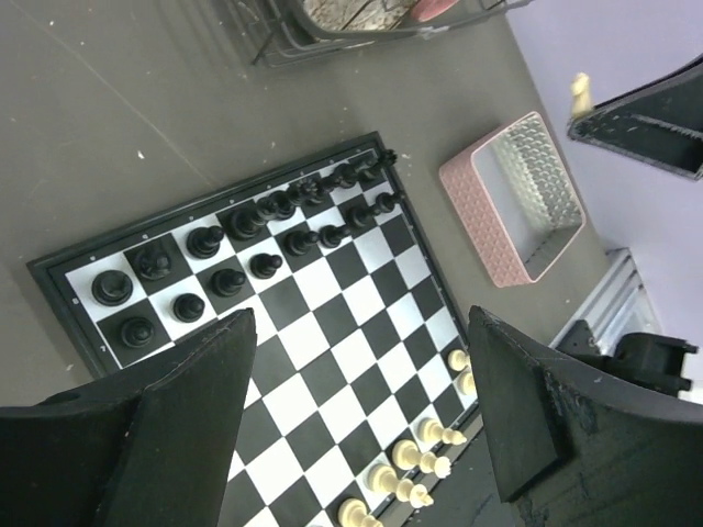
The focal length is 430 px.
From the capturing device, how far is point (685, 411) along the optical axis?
6.1 cm

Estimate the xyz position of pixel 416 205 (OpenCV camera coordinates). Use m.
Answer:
(0.067, -0.065, 0.481)

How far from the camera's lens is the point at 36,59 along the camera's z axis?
0.297 meters

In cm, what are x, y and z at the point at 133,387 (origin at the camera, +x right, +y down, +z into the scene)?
(-4.2, 2.3, 8.1)

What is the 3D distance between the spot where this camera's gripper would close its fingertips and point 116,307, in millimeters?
210

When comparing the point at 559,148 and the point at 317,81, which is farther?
the point at 559,148

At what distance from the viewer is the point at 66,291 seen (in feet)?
0.884

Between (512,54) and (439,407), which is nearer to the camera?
(439,407)

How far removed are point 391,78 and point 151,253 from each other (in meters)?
0.341

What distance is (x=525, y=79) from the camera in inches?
25.56

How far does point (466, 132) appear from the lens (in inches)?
21.62

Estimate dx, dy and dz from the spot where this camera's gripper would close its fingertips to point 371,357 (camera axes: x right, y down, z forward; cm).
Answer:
(1.2, 6.6, 24.1)

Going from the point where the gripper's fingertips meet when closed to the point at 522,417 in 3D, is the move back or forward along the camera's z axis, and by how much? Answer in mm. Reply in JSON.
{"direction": "back", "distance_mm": 52}

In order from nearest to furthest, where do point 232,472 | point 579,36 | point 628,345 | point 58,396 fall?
point 58,396 → point 232,472 → point 628,345 → point 579,36

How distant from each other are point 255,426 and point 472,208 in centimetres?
33.1

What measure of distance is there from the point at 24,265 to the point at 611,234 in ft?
2.679

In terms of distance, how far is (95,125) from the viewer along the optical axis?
0.311 metres

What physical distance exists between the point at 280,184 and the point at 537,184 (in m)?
0.404

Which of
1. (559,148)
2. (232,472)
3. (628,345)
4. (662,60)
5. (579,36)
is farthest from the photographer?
(559,148)

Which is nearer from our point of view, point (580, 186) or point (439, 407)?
point (439, 407)

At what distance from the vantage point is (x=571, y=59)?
0.649m

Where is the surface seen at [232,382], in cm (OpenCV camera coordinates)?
(-3.6, 3.4, 12.2)

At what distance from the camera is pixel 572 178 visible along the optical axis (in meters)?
0.728

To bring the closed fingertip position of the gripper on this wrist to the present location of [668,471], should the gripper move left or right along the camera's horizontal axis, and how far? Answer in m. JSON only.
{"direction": "right", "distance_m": 0.038}

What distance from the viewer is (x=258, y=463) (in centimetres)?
32.0

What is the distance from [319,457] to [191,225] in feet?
0.688

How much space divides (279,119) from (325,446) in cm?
29.3
